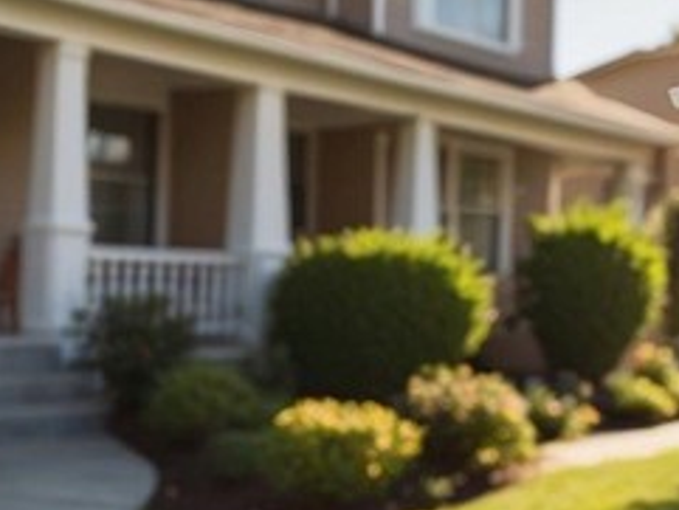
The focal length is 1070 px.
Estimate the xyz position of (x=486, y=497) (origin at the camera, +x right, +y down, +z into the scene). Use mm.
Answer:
(955, 1579, 7162)

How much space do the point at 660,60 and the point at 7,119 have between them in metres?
7.97

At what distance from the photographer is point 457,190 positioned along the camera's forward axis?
16094mm

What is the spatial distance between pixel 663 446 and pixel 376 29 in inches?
282

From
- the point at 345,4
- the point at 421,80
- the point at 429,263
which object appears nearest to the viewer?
the point at 429,263

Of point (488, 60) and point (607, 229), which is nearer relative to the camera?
point (607, 229)

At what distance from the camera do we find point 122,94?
41.5ft

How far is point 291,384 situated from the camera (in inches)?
385

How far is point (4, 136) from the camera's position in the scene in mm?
11295

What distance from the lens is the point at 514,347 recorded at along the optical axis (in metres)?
14.3

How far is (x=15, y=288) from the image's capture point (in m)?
11.0

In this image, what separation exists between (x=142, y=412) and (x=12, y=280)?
10.6ft

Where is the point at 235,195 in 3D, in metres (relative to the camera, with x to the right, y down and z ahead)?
(-1.07, -0.61, 10.92)

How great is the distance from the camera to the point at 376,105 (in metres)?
12.0

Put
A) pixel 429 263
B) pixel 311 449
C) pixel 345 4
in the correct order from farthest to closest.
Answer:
1. pixel 345 4
2. pixel 429 263
3. pixel 311 449

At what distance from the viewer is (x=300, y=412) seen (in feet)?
22.6

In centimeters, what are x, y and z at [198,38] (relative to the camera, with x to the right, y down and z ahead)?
(-134, -207, 1006)

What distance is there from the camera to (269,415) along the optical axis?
8392mm

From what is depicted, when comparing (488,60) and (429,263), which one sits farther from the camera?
(488,60)

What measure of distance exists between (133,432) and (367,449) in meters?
2.75

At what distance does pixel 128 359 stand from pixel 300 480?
2.78m

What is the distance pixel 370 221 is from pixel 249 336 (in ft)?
14.8

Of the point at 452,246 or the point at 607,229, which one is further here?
the point at 607,229
